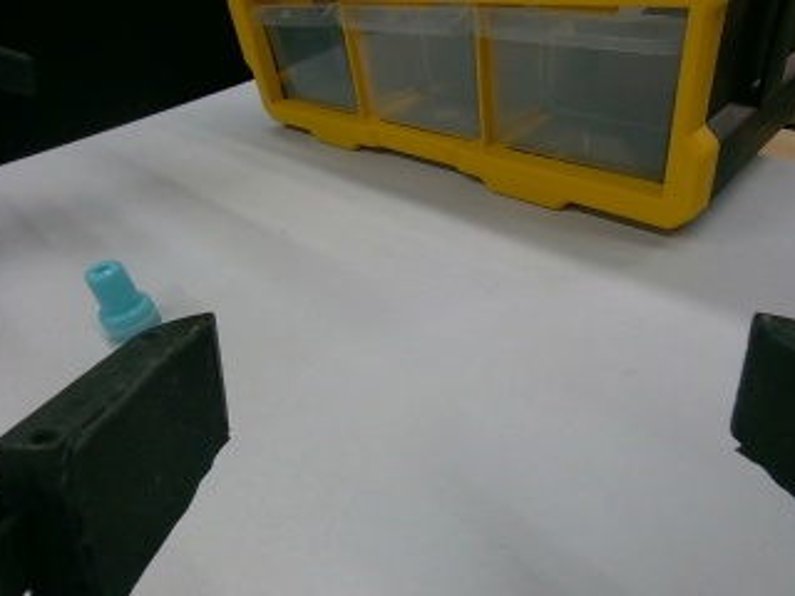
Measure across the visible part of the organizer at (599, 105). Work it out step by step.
Physical size ≈ 39.6 cm
Edge pixels: (272, 114), (791, 114)
Size in pixels = 791 - 272 = 519 px
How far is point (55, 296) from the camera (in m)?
0.311
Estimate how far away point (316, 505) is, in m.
0.180
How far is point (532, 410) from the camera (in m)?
0.199
